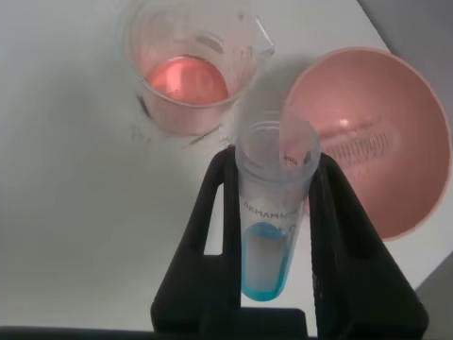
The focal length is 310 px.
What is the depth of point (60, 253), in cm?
24.1
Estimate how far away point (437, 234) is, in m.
0.331
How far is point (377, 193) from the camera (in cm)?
28.5
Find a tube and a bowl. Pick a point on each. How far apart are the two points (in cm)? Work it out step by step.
Tube: pixel (268, 227), depth ≈ 12.3 cm
Bowl: pixel (386, 142), depth ≈ 28.6 cm
Difference across the image ≈ 13.2 cm
Depth difference = 28.6 − 12.3 = 16.3 cm
Distance = √(difference across the image² + depth difference²) = √(13.2² + 16.3²) = 21.0 cm
